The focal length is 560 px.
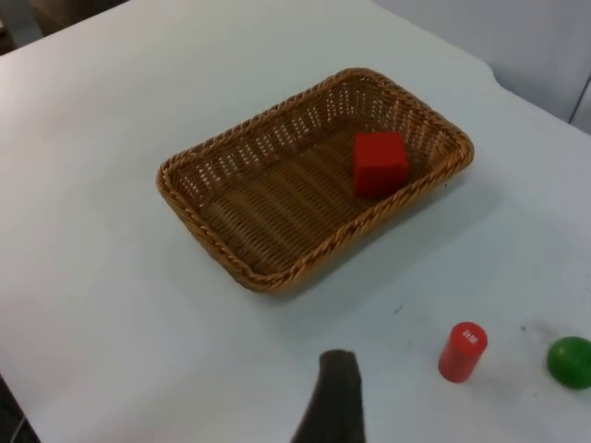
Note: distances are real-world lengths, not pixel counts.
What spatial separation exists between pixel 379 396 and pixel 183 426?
16.7 cm

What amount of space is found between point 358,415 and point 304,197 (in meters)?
0.521

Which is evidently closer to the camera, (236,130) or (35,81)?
(236,130)

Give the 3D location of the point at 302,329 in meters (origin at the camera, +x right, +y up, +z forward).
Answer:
(0.007, -0.086, 0.526)

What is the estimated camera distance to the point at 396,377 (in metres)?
0.495

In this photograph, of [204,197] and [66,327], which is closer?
[66,327]

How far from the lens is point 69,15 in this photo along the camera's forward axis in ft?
4.022

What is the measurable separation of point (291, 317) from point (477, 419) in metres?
0.184

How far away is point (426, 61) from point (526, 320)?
0.407m

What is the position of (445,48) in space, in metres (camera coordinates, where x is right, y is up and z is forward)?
(0.211, 0.265, 0.794)

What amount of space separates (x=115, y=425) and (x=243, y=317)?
0.142 metres

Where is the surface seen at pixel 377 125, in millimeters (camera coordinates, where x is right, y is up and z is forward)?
(98, 132, 667)

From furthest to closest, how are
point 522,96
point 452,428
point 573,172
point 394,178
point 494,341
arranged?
point 522,96
point 573,172
point 394,178
point 494,341
point 452,428

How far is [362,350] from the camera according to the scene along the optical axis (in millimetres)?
511

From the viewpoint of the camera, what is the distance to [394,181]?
581mm

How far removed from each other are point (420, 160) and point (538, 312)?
20.8cm

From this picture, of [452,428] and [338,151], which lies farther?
[338,151]

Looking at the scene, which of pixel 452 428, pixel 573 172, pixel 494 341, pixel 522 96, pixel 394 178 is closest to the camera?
pixel 452 428

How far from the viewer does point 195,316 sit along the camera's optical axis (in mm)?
536

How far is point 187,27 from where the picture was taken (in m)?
0.836

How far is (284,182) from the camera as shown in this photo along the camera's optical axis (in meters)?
0.621

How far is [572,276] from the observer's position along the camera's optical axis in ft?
1.828

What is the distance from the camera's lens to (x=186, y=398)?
487mm
